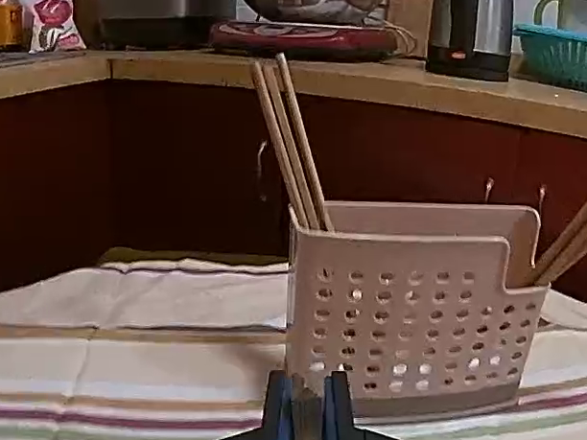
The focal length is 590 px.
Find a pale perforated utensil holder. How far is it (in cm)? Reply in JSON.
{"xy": [412, 298], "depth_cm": 37.8}
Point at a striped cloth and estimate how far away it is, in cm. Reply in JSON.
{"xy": [50, 406], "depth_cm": 39.5}
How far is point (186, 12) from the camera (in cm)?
110.7
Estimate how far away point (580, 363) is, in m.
0.489
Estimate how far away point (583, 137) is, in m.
0.734
